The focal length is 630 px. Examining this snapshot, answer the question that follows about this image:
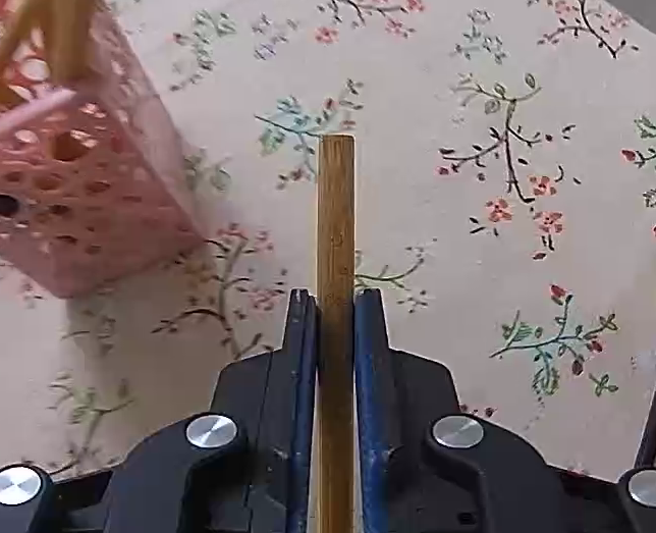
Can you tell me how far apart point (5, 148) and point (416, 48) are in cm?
18.1

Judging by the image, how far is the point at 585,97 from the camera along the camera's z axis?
0.24 metres

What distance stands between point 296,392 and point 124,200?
5.04 inches

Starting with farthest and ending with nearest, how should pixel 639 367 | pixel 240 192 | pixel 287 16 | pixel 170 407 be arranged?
1. pixel 287 16
2. pixel 240 192
3. pixel 170 407
4. pixel 639 367

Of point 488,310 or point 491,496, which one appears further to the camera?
point 488,310

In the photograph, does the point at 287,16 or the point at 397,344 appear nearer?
the point at 397,344

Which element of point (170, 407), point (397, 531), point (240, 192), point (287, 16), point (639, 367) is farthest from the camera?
point (287, 16)

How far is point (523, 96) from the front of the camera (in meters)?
0.24

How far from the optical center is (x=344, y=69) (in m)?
0.27

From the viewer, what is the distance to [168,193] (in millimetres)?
204

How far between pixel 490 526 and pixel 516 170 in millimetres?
186

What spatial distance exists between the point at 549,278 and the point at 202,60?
185 mm

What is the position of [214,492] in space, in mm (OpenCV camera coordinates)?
(-14, 29, 77)

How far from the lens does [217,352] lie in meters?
0.22

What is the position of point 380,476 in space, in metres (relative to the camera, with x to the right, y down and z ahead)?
(0.006, 0.027, 0.077)

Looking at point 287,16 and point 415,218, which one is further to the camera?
point 287,16

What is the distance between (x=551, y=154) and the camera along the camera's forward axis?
23.1 cm

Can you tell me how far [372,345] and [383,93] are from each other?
6.95 inches

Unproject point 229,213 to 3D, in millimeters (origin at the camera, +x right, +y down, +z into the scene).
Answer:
(-38, -20, 244)

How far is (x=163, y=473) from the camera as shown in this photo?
7.3 cm

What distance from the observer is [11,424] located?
0.717ft

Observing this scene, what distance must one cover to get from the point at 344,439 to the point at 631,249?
14.3 centimetres

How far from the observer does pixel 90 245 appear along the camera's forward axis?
0.21 meters
